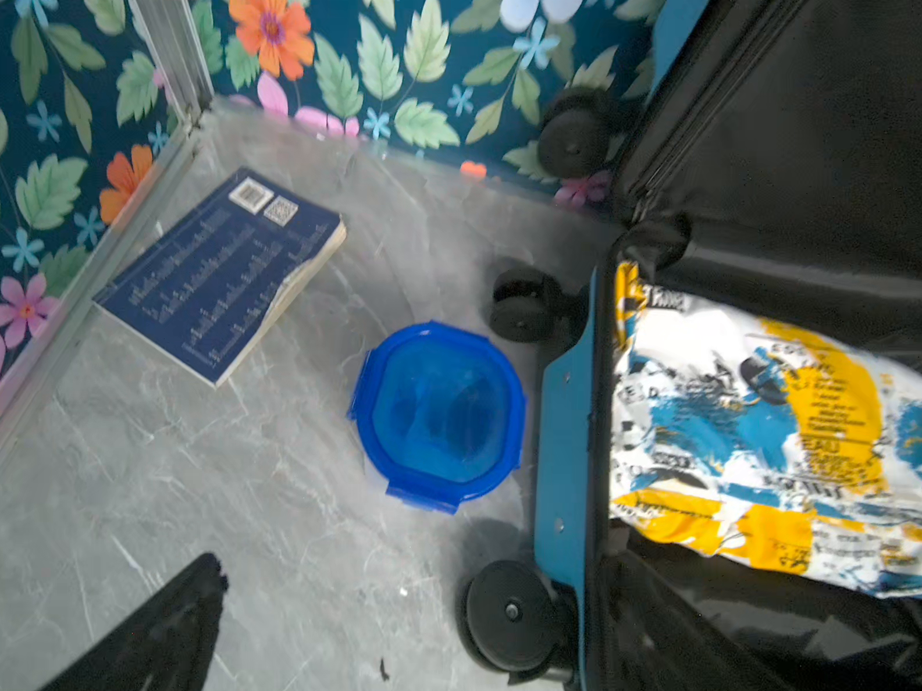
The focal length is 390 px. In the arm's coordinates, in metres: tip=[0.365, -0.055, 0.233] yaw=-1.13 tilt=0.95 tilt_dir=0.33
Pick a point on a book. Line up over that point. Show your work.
Book: pixel (221, 271)
Where the gripper would land: (369, 572)
Error right in the image ≈ -0.145 m
Error up in the image ≈ 0.225 m
Image right, in the arm's axes = (cos(yaw), sin(yaw)) = (cos(-1.13), sin(-1.13)) = (0.427, -0.904)
Image up, in the arm's axes = (-sin(yaw), cos(yaw)) = (0.904, 0.427)
Move = error right × image right + error up × image up = -0.145 × (0.427, -0.904) + 0.225 × (0.904, 0.427) = (0.141, 0.227) m
New position = tip + move = (0.365, -0.055) + (0.141, 0.227) = (0.506, 0.172) m
Length of the move = √(0.141² + 0.227²) = 0.267 m
Already lined up (within 0.02 m)? 0.267 ≥ 0.02, so no
